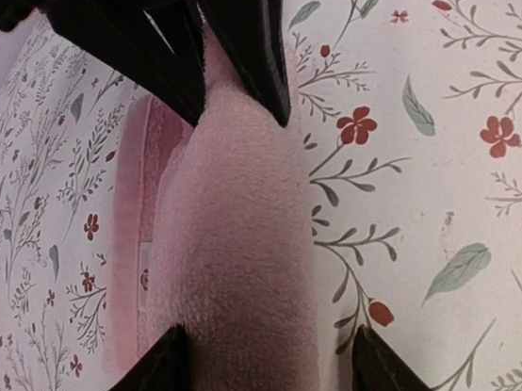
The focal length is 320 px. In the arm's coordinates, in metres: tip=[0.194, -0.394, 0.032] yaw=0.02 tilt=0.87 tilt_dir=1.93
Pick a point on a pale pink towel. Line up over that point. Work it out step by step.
Pale pink towel: at (233, 260)
Where the gripper would land: (270, 343)
Gap right in the picture: about -0.003 m
Gap up in the picture: about 0.026 m
Picture right, in the arm's axes = (cos(yaw), sin(yaw)) = (cos(0.02), sin(0.02)) = (1.000, 0.020)
Picture up, in the arm's axes = (-sin(yaw), cos(yaw)) = (-0.020, 1.000)
Move = gap right * picture right + gap up * picture up = -0.003 * (1.000, 0.020) + 0.026 * (-0.020, 1.000) = (-0.004, 0.026) m
Goal = tip + move = (0.194, -0.394) + (-0.004, 0.026) = (0.190, -0.368) m
Distance to move = sqrt((-0.004)^2 + 0.026^2) = 0.026 m
Already lined up (within 0.02 m)? 0.026 >= 0.02, so no
